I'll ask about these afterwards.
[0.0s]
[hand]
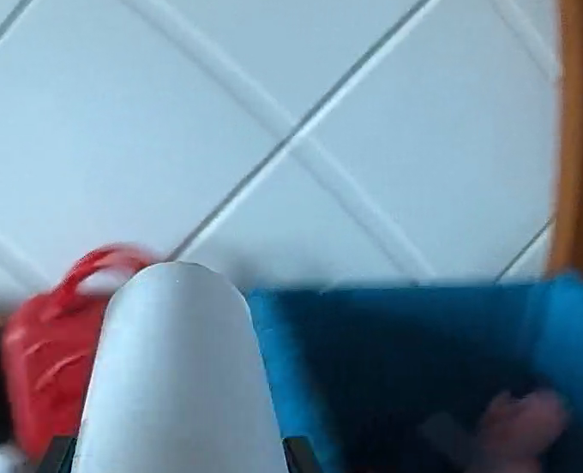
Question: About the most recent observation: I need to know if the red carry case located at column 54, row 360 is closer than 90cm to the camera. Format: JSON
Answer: {"estimate": true}

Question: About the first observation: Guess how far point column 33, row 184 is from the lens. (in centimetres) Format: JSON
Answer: {"estimate_cm": 70.6}

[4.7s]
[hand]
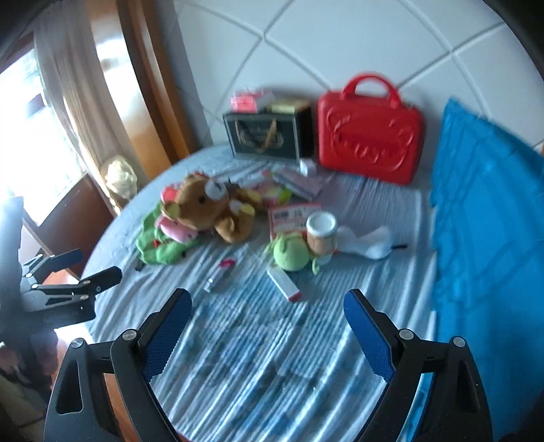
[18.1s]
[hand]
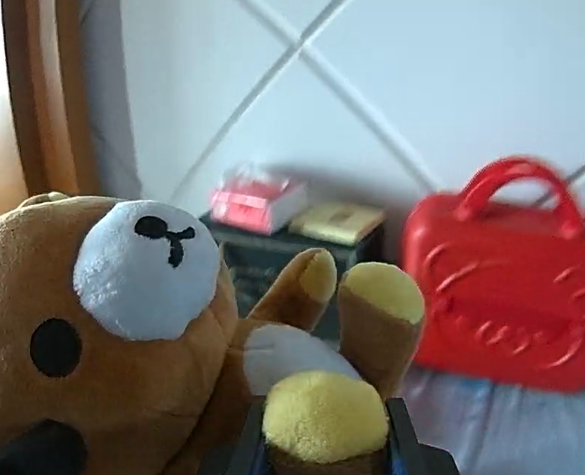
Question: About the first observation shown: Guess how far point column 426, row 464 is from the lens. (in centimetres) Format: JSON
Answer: {"estimate_cm": 48.0}

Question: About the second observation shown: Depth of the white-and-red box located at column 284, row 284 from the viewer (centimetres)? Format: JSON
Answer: {"estimate_cm": 36.5}

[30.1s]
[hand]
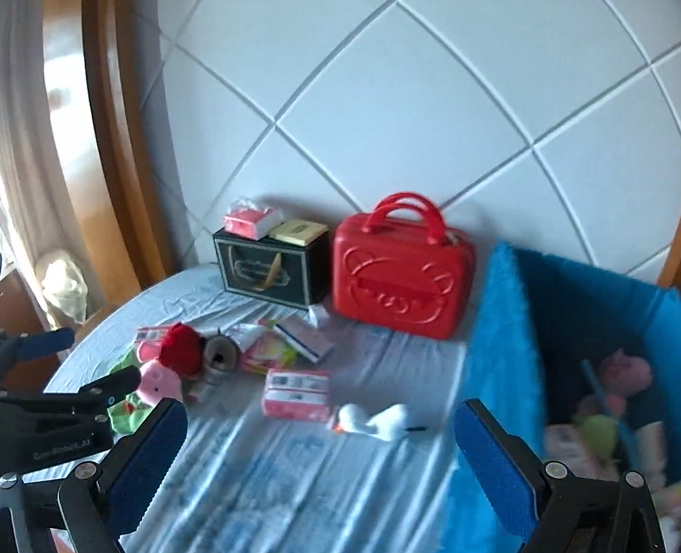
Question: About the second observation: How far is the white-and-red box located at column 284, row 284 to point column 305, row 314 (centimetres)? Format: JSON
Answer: {"estimate_cm": 6.6}

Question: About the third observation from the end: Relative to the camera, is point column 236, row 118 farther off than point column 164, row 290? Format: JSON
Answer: {"estimate": true}

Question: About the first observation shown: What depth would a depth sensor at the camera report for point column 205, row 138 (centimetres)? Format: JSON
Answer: {"estimate_cm": 73.7}

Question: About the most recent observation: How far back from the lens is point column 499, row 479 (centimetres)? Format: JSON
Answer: {"estimate_cm": 7.2}

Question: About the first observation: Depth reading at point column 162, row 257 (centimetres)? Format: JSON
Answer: {"estimate_cm": 76.6}

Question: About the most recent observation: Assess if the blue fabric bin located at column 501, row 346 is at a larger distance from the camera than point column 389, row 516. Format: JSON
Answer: {"estimate": false}

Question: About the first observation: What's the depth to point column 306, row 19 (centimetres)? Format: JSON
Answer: {"estimate_cm": 71.9}

